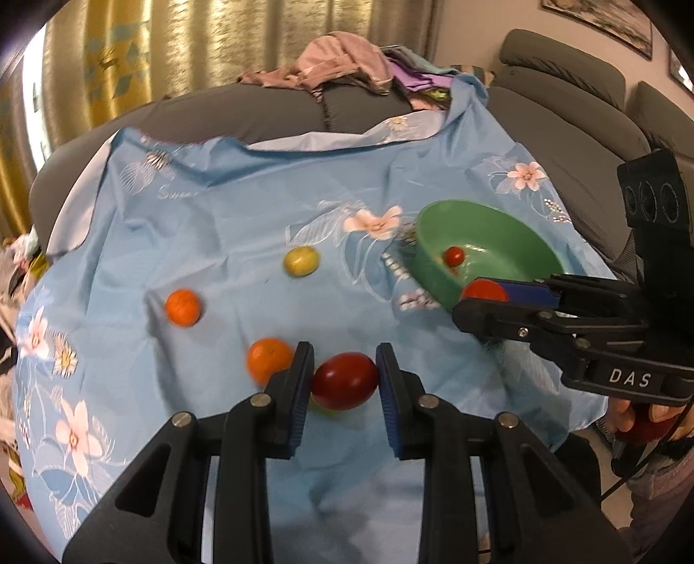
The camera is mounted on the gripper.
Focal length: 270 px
Does the blue floral cloth located at (225, 225) appear somewhere other than left of the photo's centre?
No.
Cutting a taut straight cable from the camera to each object, which object, the dark red oval tomato located at (345, 381) or the yellow-green fruit located at (301, 260), gets the shorter cable?
The dark red oval tomato.
